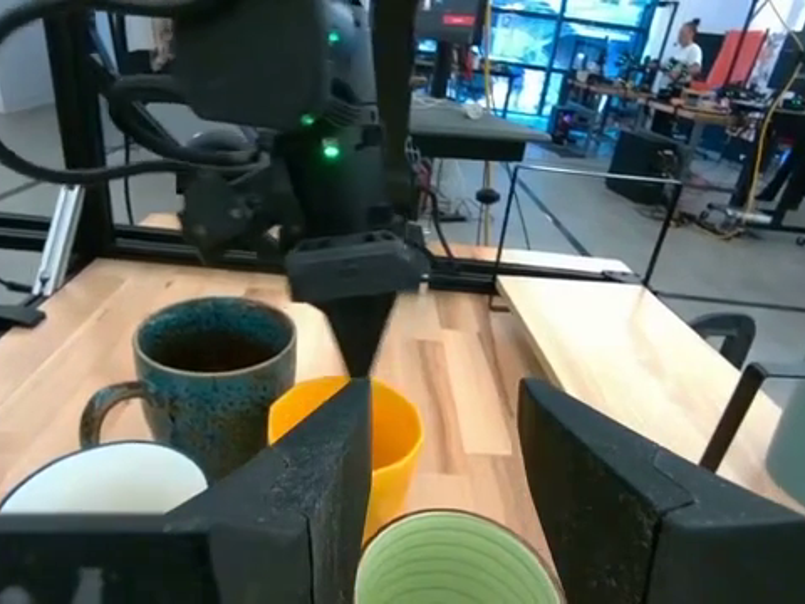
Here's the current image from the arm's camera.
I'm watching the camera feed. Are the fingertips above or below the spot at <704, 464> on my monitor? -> above
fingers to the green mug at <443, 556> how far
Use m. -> 0.176 m
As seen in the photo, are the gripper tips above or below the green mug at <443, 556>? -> above
